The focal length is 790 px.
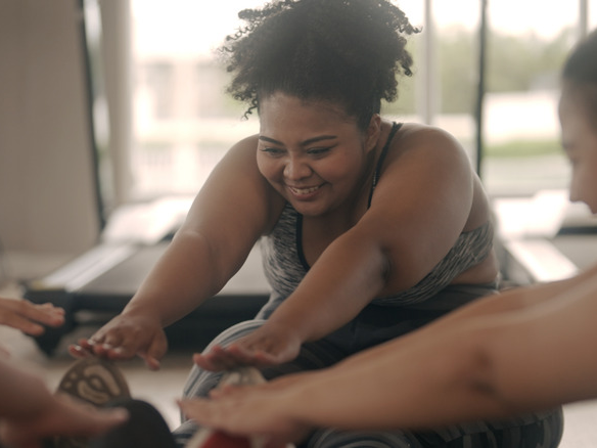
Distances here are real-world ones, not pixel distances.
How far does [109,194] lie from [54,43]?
908 millimetres

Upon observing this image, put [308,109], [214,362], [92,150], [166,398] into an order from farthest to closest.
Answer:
[92,150], [166,398], [308,109], [214,362]

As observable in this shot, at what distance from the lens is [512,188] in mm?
4642

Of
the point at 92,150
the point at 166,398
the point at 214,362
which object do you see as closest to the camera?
the point at 214,362

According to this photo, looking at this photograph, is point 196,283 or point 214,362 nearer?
point 214,362

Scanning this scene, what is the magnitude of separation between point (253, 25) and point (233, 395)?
73 cm

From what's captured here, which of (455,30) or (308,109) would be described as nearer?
(308,109)

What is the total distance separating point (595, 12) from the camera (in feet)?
13.8

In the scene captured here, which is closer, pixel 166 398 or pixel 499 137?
pixel 166 398

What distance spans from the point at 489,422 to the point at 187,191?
12.7ft

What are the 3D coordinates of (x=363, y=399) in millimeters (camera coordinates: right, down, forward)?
(69, 186, 837)

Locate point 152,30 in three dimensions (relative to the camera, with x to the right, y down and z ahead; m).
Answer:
(-0.85, -1.13, 4.56)

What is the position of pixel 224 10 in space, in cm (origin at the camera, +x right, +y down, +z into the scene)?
(-42, -120, 443)

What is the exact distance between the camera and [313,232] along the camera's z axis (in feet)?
4.79

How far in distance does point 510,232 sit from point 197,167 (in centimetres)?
220

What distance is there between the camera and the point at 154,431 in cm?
104

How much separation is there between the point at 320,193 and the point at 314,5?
33cm

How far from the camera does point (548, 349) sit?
765 millimetres

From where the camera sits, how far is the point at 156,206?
14.2 ft

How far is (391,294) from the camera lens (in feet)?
4.44

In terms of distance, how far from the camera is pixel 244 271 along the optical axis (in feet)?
10.7

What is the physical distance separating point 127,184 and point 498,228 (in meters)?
2.16

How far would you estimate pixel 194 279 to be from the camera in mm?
1346
